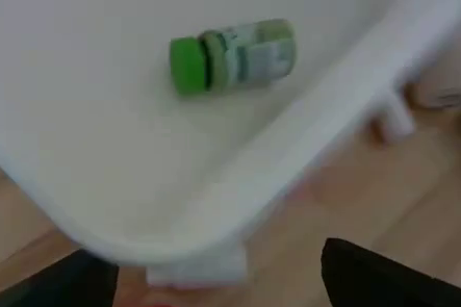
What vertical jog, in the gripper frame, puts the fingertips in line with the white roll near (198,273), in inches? down by 3.6 inches
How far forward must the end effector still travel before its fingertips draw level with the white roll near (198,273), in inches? 4.8 inches
